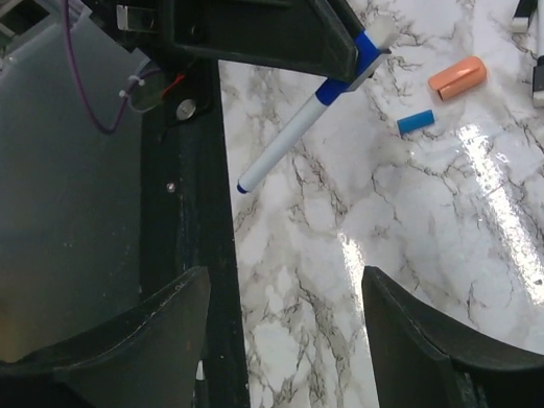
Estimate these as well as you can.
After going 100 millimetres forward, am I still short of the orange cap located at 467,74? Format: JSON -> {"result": true}
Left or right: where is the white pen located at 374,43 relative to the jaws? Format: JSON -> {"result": "right"}
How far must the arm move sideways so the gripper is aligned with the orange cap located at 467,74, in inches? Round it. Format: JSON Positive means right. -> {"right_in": 6}
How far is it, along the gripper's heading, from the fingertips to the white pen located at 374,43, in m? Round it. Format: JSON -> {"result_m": 0.07}
